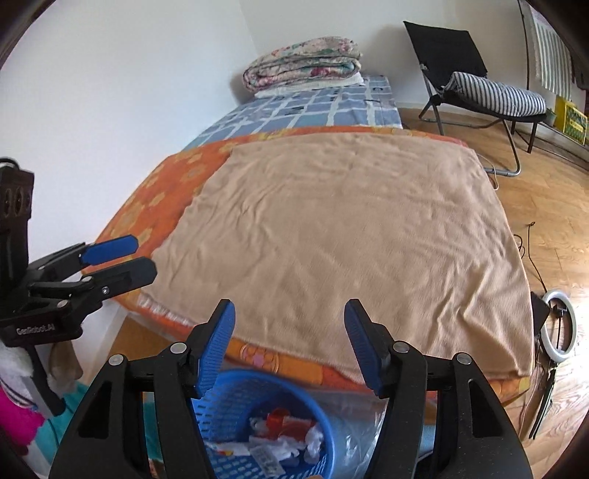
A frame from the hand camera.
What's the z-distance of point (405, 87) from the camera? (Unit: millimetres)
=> 1266 mm, roughly.
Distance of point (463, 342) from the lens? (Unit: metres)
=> 0.188 m from the camera.
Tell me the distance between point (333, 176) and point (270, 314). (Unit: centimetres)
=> I get 28.4 cm.
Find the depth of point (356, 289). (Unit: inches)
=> Close to 10.5 in.
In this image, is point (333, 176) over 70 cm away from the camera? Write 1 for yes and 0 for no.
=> 0
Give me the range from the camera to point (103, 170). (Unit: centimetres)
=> Around 63.4 cm.
